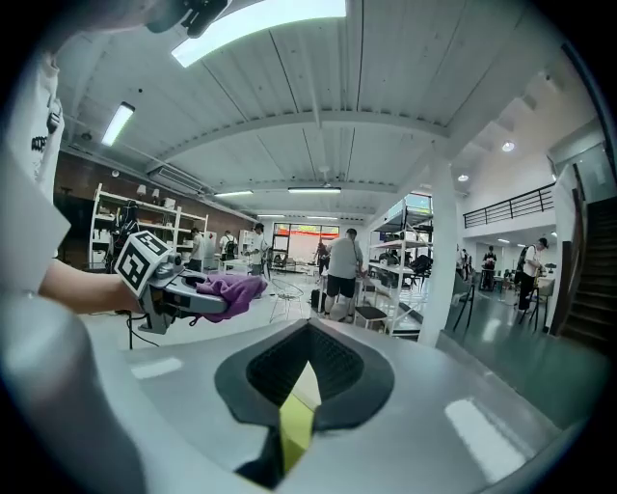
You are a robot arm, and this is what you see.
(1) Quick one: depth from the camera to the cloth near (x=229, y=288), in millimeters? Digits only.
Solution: 214
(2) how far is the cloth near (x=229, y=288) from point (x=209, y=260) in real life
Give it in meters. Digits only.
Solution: 4.729
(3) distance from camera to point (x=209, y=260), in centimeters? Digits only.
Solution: 392.8
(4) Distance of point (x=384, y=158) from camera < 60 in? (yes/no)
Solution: no
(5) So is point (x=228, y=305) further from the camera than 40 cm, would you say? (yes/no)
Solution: no
